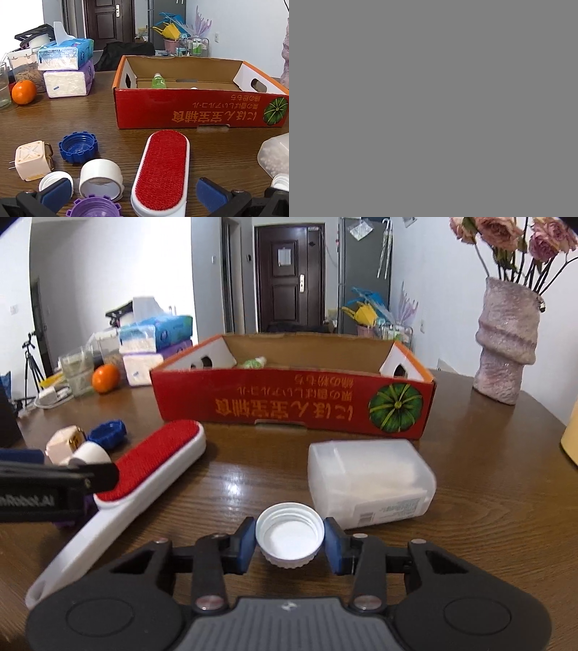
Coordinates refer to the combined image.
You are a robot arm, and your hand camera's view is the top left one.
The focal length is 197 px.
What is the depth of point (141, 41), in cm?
402.9
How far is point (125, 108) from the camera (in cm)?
29.9
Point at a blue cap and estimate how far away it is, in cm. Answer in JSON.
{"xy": [78, 146], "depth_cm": 28.1}
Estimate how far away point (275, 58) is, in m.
0.871
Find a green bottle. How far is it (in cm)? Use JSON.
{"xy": [158, 81], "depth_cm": 41.7}
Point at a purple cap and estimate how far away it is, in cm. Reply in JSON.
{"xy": [94, 215], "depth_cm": 17.1}
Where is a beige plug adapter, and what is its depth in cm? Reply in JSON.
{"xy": [31, 159], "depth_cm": 21.9}
